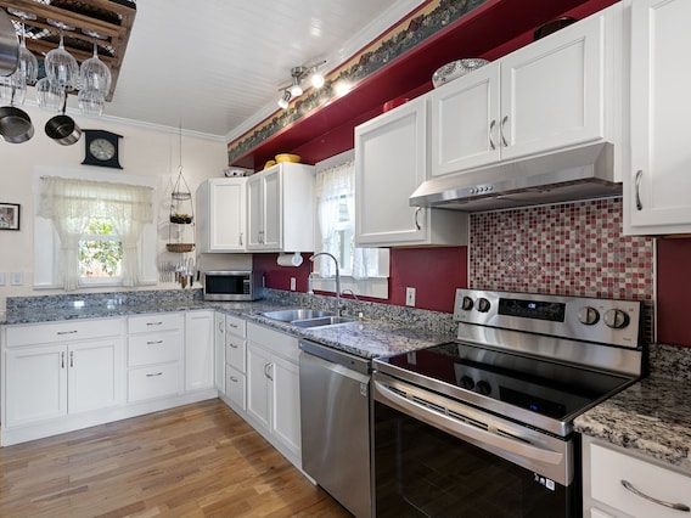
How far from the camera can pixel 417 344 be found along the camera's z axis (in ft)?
6.17

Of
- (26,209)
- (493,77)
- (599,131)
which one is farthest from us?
(26,209)

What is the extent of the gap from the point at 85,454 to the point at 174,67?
274cm

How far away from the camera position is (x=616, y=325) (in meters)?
1.42

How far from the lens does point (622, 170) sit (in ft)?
4.04

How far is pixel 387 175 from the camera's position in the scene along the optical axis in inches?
81.2

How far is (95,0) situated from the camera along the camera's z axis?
4.76 ft

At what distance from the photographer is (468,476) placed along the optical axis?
4.17 ft

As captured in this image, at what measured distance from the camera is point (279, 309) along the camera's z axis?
317 cm

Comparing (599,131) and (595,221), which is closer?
(599,131)

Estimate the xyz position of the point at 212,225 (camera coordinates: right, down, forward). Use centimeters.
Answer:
(-134, -33, 373)

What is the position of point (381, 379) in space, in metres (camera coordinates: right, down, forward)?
(0.15, 0.52, 1.62)

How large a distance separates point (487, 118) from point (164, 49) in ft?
6.85

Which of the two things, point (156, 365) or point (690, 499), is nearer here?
point (690, 499)

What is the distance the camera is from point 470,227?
2.05 m

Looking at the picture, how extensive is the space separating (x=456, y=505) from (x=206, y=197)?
343 centimetres

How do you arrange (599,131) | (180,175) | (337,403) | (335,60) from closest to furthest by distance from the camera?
(599,131)
(337,403)
(335,60)
(180,175)

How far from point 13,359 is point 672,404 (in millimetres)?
3619

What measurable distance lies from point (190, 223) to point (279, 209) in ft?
4.25

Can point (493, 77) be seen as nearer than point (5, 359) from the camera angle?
Yes

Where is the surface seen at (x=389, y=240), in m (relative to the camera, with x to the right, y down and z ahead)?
(0.24, -0.10, 2.05)

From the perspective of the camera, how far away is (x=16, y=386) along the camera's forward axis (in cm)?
260

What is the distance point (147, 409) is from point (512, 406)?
309 cm
